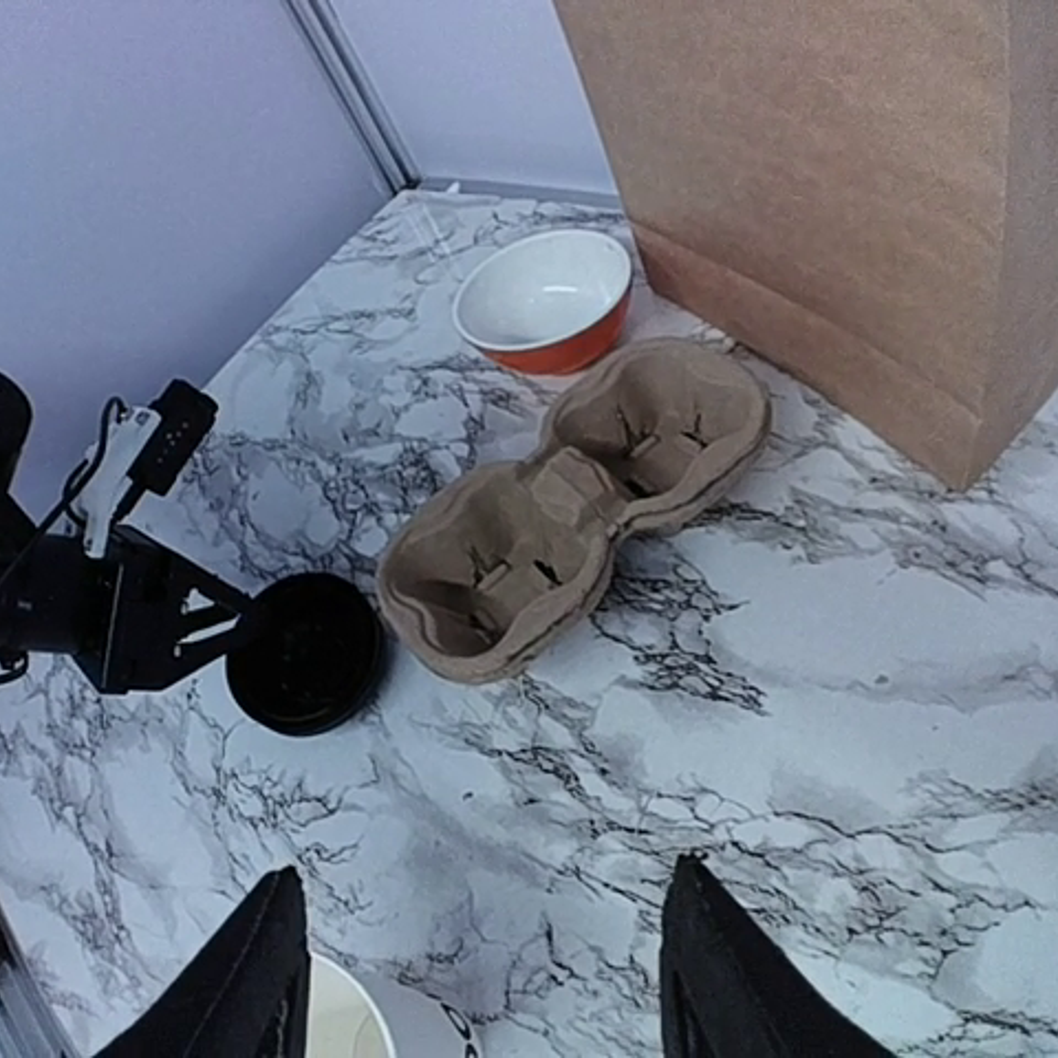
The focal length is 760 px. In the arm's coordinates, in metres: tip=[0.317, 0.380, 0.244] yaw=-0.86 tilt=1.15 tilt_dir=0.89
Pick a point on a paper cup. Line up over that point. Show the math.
Paper cup: at (389, 1026)
Going straight down, the gripper lands at: (690, 976)
Offset right in the picture ≈ -0.082 m
Offset up in the picture ≈ -0.016 m
Picture right, in the arm's axes = (cos(yaw), sin(yaw)) = (cos(-0.86), sin(-0.86)) = (0.652, -0.758)
Picture up, in the arm's axes = (-sin(yaw), cos(yaw)) = (0.758, 0.652)
Move = offset right × picture right + offset up × picture up = -0.082 × (0.652, -0.758) + (-0.016) × (0.758, 0.652) = (-0.066, 0.052) m
New position = tip + move = (0.317, 0.380) + (-0.066, 0.052) = (0.251, 0.432) m
Distance to move = √((-0.066)² + 0.052²) = 0.084 m
Lined up already (within 0.02 m)? 0.084 ≥ 0.02, so no
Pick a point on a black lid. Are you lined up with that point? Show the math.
Black lid: at (305, 673)
Going straight down, the gripper lands at: (690, 976)
Offset right in the picture ≈ -0.186 m
Offset up in the picture ≈ 0.169 m
Picture right, in the arm's axes = (cos(yaw), sin(yaw)) = (cos(-0.86), sin(-0.86)) = (0.652, -0.758)
Picture up, in the arm's axes = (-sin(yaw), cos(yaw)) = (0.758, 0.652)
Move = offset right × picture right + offset up × picture up = -0.186 × (0.652, -0.758) + 0.169 × (0.758, 0.652) = (0.007, 0.251) m
New position = tip + move = (0.317, 0.380) + (0.007, 0.251) = (0.324, 0.631) m
Distance to move = √(0.007² + 0.251²) = 0.251 m
Lined up (within 0.02 m)? 0.251 ≥ 0.02, so no
